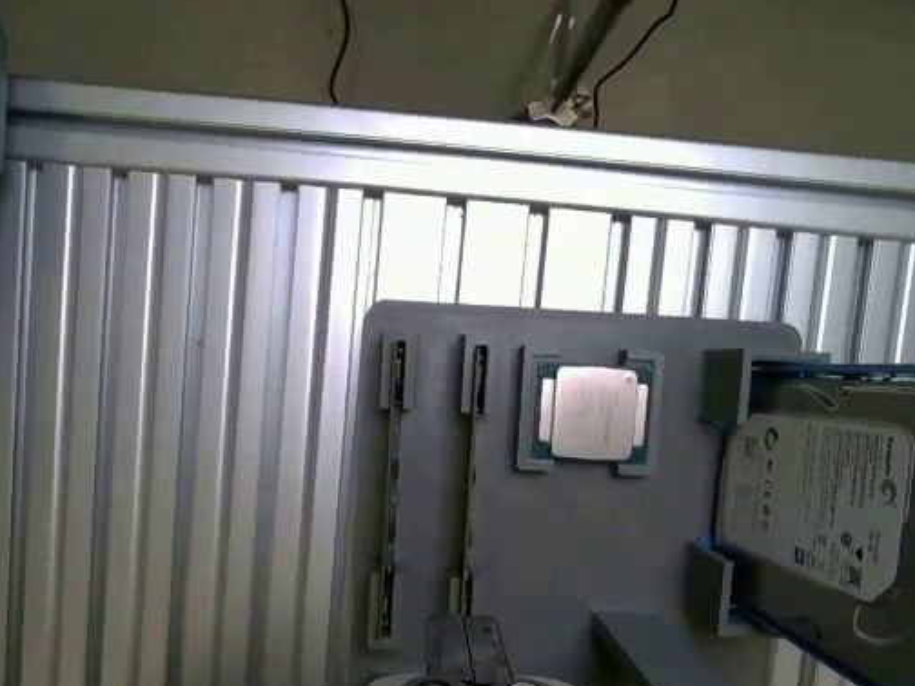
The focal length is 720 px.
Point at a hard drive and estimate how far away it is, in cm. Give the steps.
Pixel: (852, 480)
Endpoints: (849, 380), (849, 676)
Span in pixels = 676 - 380 = 296 px
Physical span ~ 10.3 cm
Distance = focal length * physical span / span in pixels = 720 * 10.3 / 296 = 25.1 cm
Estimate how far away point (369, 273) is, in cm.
34.2
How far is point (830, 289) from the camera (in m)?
0.343
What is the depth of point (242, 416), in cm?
34.2
